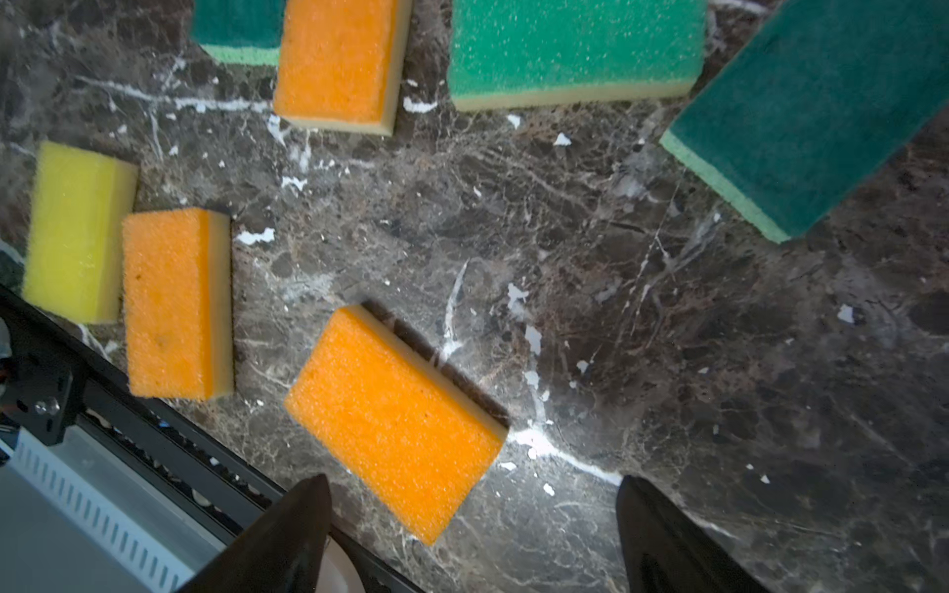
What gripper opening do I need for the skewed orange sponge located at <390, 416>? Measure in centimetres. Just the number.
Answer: 7.1
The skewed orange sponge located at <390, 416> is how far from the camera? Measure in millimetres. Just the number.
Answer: 182
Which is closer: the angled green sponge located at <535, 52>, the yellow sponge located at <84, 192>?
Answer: angled green sponge
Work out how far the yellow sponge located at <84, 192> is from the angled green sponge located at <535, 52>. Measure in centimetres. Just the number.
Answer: 31.9
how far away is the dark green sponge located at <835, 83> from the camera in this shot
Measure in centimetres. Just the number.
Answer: 13.2
